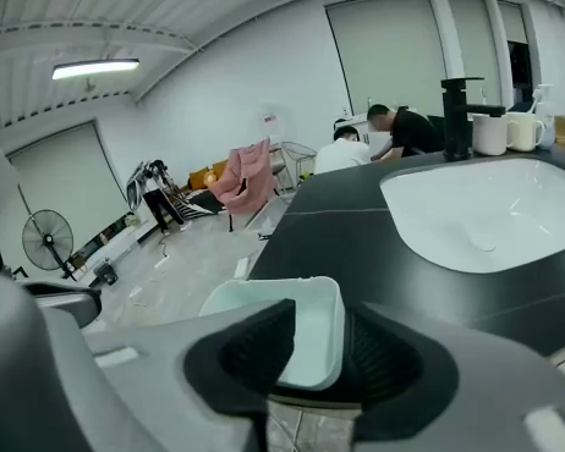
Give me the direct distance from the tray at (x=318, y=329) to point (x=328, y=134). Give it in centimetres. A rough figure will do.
about 284 cm
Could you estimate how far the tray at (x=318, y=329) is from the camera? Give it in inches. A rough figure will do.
about 6 in
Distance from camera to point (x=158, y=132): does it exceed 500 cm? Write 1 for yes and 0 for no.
0
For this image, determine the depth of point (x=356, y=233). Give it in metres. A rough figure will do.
about 0.22 m
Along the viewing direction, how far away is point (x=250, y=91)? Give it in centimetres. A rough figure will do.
about 248 cm
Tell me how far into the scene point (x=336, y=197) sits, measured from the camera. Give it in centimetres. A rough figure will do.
about 32 cm
